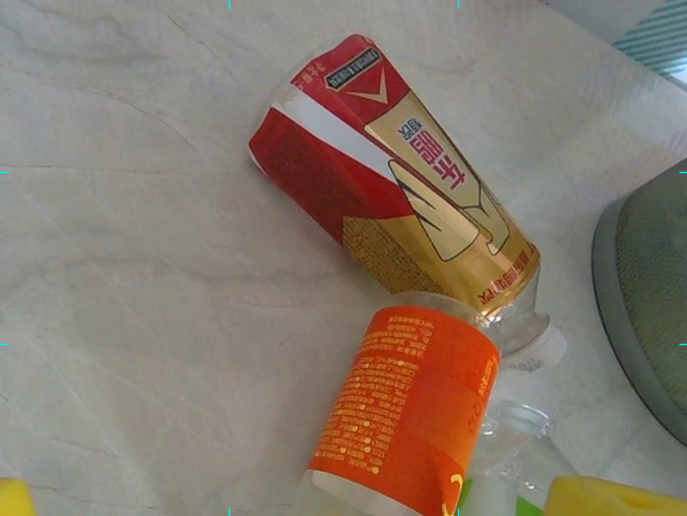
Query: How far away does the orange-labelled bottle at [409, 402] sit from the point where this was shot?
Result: 189 millimetres.
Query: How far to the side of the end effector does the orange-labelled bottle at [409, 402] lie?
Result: 46 millimetres to the right.
